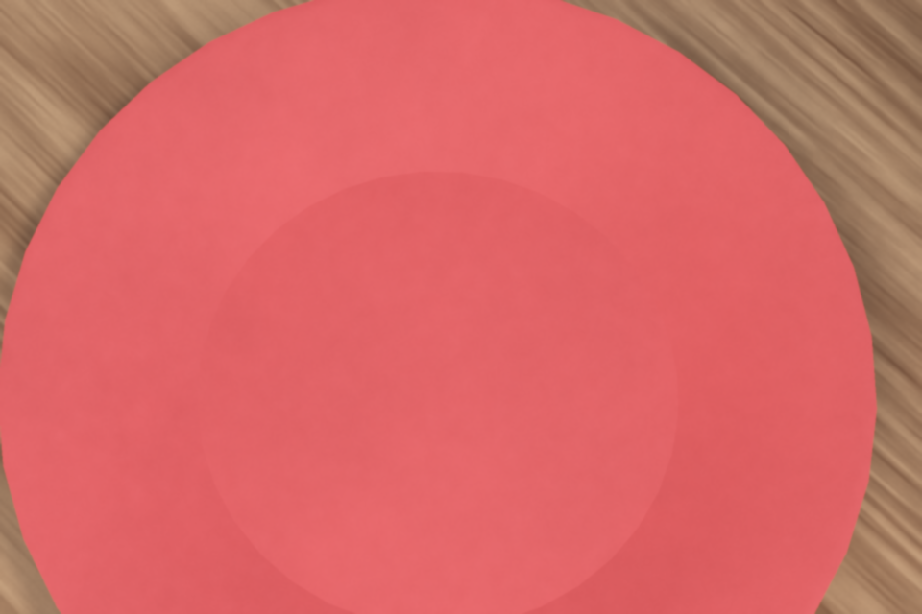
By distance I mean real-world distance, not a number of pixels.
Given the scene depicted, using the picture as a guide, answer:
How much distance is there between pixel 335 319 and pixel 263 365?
0.02m

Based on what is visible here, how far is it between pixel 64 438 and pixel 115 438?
12mm

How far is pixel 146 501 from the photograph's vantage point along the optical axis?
0.44 metres

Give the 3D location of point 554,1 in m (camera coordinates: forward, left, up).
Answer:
(0.473, -0.024, 0.078)

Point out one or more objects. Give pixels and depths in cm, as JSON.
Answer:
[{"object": "plate", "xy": [437, 333], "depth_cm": 46.0}]

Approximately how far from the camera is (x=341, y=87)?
0.47 metres

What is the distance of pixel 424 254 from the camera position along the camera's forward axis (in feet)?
1.53

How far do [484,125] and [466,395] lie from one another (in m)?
0.07

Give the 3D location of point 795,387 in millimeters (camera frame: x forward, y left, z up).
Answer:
(445, -81, -19)

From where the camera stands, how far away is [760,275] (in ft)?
1.50

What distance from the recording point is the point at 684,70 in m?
0.47

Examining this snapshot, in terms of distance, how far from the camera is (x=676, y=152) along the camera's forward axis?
1.534 feet

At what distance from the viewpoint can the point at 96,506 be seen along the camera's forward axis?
431 millimetres

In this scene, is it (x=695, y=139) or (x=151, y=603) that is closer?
(x=151, y=603)

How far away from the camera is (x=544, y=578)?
17.28 inches

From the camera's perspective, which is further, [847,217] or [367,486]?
[847,217]

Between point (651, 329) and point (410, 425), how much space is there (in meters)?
0.07

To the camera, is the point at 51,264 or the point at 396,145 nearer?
the point at 51,264
